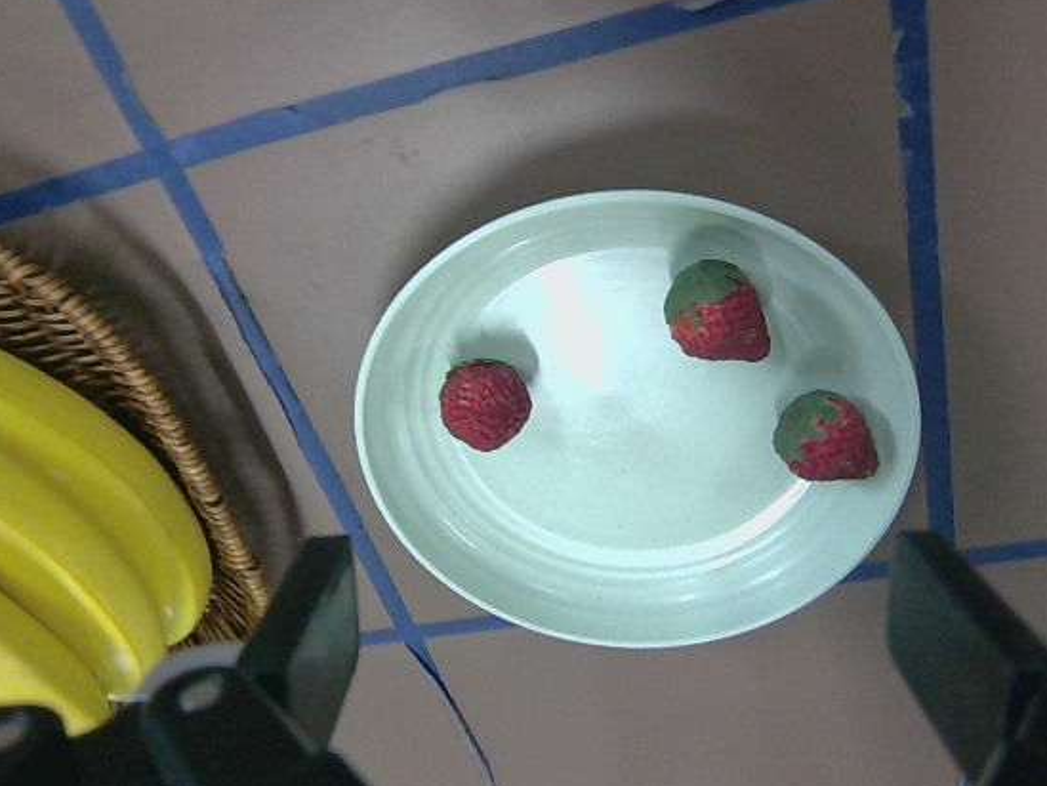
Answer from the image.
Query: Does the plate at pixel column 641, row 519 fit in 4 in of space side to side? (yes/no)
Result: no
